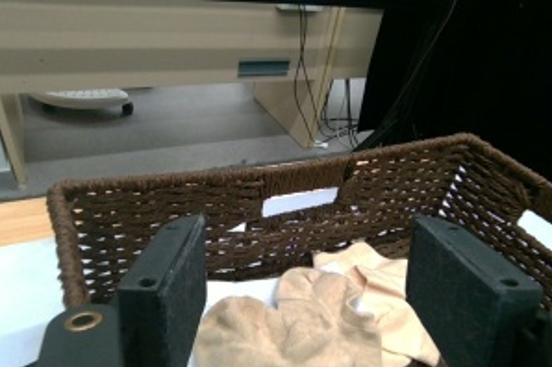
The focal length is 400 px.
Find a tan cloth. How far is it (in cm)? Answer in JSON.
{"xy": [375, 273], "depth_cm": 35.9}
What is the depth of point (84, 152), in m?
1.567
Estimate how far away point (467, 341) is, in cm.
7.8
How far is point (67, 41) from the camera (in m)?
1.229
